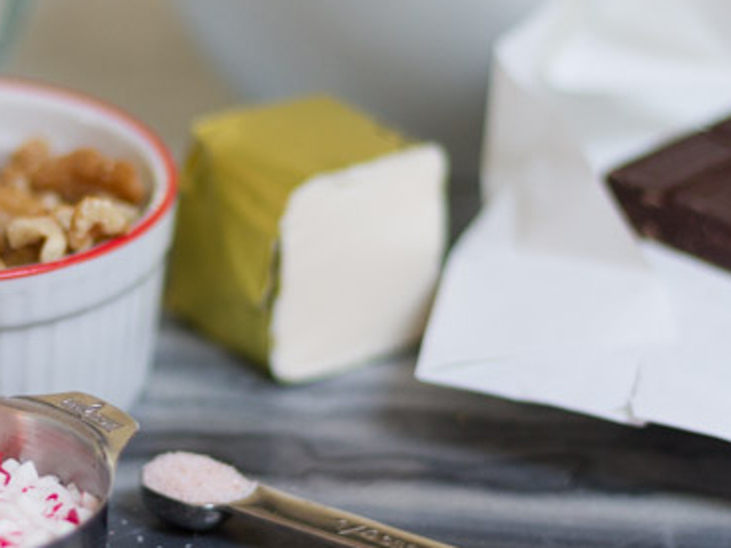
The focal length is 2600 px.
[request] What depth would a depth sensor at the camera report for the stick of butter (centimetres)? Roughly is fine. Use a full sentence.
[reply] The depth of the stick of butter is 50 cm.
